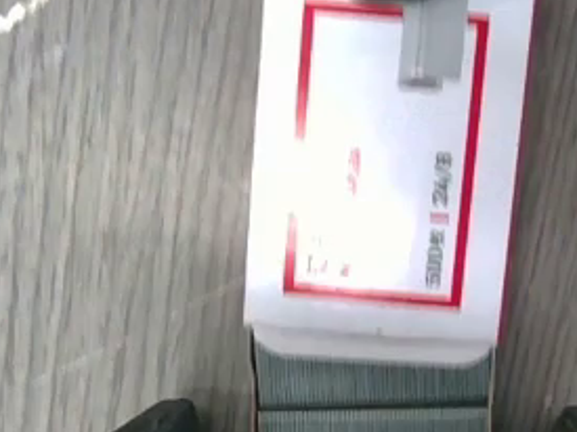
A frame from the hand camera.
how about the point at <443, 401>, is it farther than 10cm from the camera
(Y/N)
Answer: Y
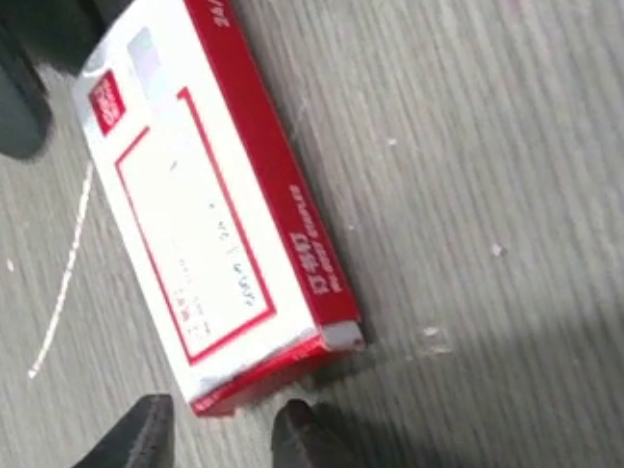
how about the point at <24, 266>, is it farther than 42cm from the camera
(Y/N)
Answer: N
